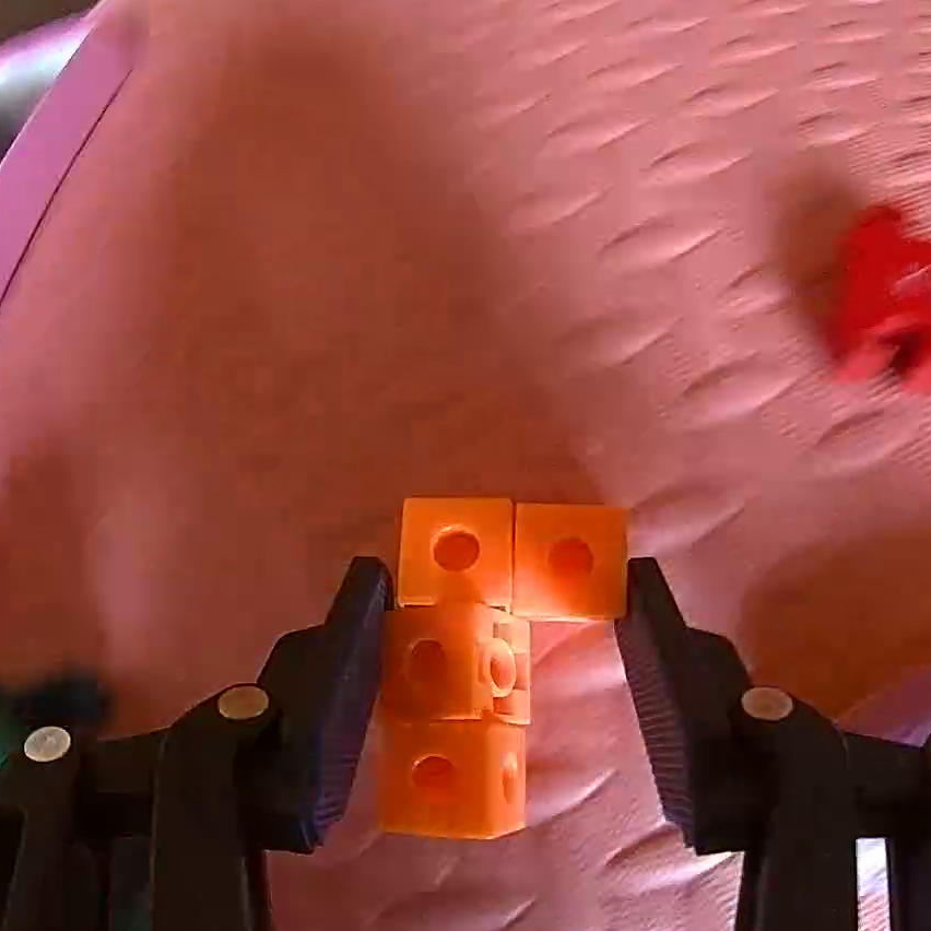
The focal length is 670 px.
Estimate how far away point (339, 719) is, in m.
0.078
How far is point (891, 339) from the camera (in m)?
0.127
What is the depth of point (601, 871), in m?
0.103
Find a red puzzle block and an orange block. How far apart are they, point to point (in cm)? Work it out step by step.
Red puzzle block: pixel (896, 316), depth: about 12.6 cm
Orange block: pixel (568, 572), depth: about 11.1 cm
Difference in the image plane: about 8.7 cm
Depth difference = 12.6 - 11.1 = 1.5 cm
Distance = sqrt(difference in the image plane^2 + depth difference^2) = sqrt(8.7^2 + 1.5^2) = 8.8 cm
